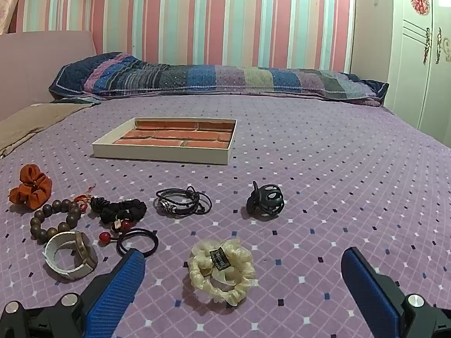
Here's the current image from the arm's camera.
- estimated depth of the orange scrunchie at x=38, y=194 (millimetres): 313
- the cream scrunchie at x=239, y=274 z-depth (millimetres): 244
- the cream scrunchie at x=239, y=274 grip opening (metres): 0.067
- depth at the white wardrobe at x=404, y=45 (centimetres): 115.1
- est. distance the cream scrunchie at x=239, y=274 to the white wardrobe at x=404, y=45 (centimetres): 180.7
